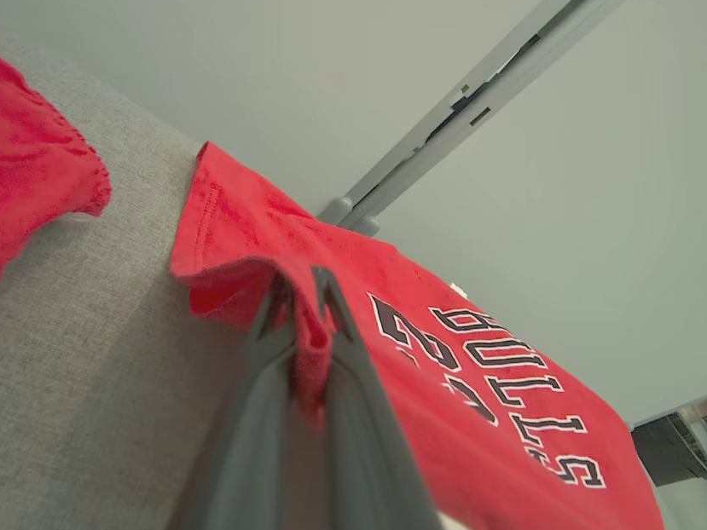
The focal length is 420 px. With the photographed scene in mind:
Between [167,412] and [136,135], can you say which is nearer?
[167,412]

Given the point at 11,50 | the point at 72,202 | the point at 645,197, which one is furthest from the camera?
the point at 645,197

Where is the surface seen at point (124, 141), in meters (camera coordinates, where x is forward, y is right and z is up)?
(0.245, -0.144, 0.079)

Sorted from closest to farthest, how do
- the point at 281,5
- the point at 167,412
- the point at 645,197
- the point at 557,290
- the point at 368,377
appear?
the point at 368,377
the point at 167,412
the point at 281,5
the point at 645,197
the point at 557,290

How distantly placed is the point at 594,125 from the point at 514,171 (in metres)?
0.133

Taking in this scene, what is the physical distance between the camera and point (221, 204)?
26.2 centimetres

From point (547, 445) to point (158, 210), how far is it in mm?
277

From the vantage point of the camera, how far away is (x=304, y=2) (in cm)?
55.3

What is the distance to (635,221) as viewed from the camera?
2.724 feet

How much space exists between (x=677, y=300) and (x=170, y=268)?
107.8cm

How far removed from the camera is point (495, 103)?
26.81 inches

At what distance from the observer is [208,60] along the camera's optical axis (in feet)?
1.934

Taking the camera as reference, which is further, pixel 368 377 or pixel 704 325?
pixel 704 325

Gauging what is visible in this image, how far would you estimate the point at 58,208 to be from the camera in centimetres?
12.6

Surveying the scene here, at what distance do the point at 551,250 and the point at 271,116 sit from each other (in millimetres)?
595

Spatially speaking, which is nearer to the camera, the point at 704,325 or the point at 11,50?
the point at 11,50

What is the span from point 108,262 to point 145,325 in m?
0.036

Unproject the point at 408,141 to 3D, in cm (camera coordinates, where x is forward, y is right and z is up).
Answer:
(71.4, 9.2, 20.7)

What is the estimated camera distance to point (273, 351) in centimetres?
8.2

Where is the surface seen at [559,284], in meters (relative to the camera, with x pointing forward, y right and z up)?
(0.927, 0.422, -0.039)

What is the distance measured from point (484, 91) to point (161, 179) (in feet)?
1.891

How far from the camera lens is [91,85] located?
260mm

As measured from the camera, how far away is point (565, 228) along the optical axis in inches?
33.05
